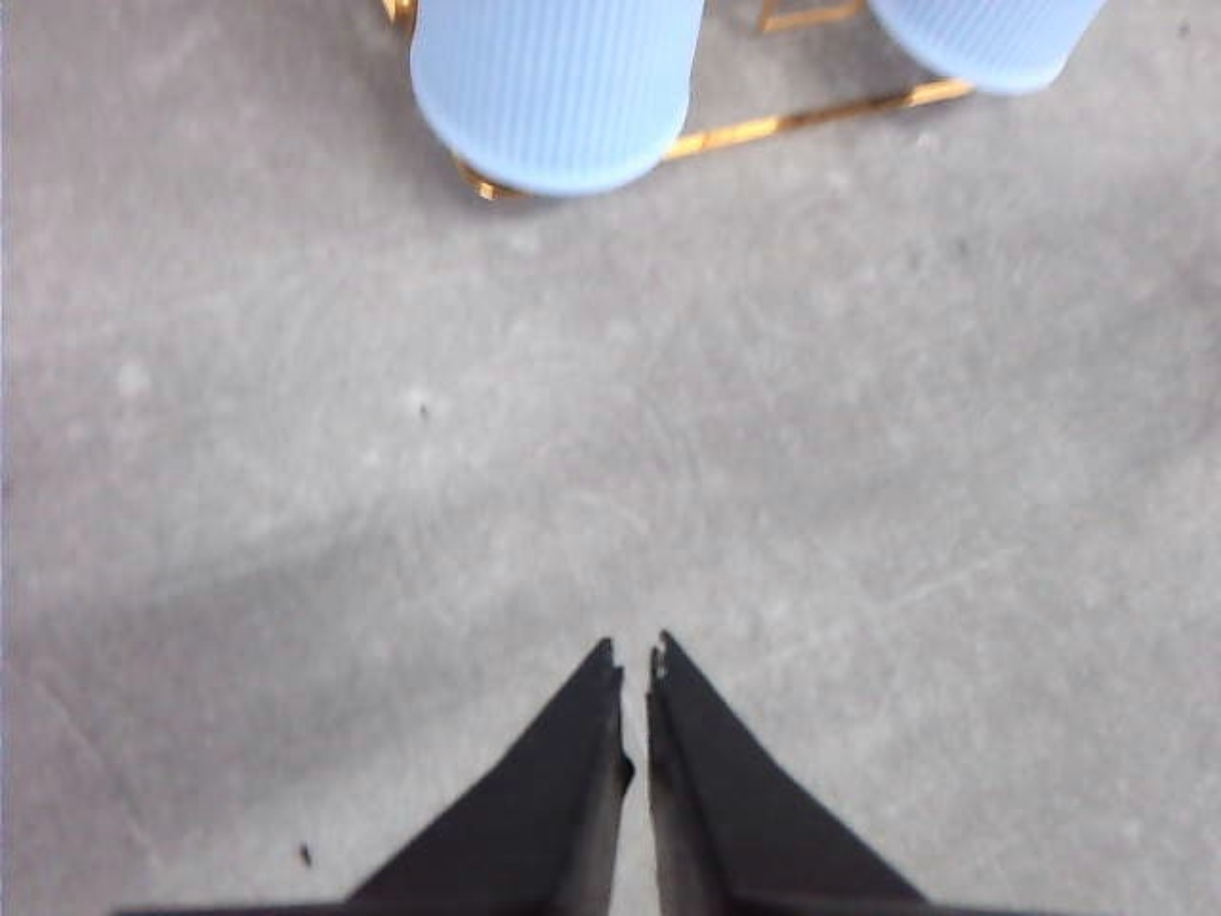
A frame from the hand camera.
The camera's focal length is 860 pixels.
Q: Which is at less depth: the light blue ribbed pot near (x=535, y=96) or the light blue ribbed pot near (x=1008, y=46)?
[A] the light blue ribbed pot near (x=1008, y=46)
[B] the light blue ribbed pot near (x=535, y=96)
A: [B] the light blue ribbed pot near (x=535, y=96)
